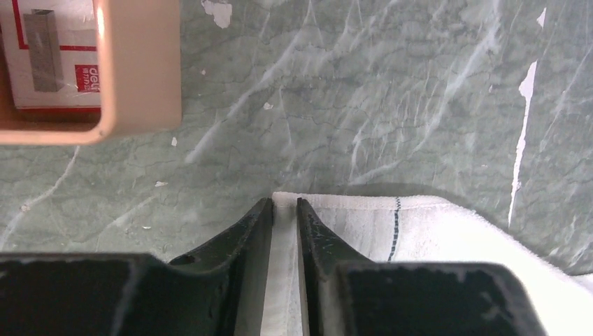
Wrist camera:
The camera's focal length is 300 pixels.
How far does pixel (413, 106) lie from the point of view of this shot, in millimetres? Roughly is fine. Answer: 163 mm
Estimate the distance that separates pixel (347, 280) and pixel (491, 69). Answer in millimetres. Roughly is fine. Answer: 187 mm
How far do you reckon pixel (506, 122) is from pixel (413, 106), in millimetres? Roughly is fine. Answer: 64 mm
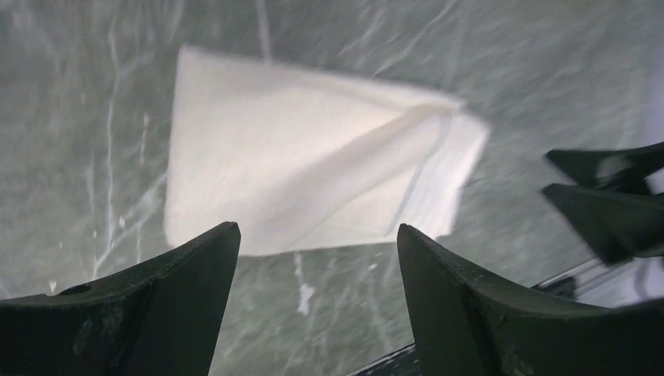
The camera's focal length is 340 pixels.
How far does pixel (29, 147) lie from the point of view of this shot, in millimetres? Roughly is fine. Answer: 228 mm
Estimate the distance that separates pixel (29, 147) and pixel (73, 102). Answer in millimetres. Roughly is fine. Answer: 42 mm
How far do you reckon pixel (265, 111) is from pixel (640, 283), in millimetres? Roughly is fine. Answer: 796 mm
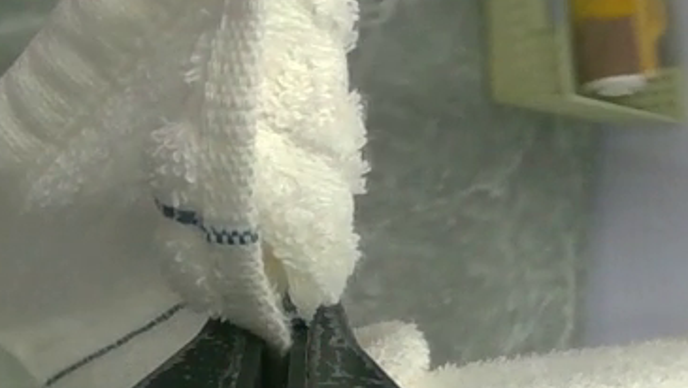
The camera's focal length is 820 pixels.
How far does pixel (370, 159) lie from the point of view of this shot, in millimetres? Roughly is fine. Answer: 618 mm
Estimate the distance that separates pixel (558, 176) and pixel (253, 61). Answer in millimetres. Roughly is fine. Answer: 781 mm
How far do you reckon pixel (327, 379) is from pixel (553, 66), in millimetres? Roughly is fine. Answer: 645 mm
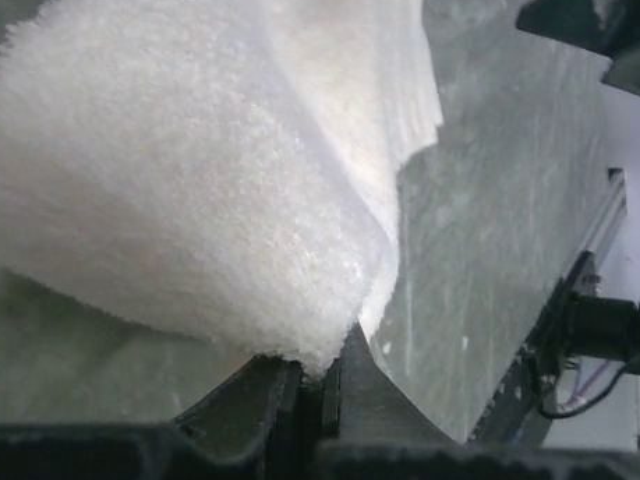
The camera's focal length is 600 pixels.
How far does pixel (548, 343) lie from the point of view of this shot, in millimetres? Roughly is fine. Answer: 568 mm
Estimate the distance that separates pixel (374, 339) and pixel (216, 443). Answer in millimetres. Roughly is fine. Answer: 279 mm
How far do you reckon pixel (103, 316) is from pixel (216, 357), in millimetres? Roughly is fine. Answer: 55 mm
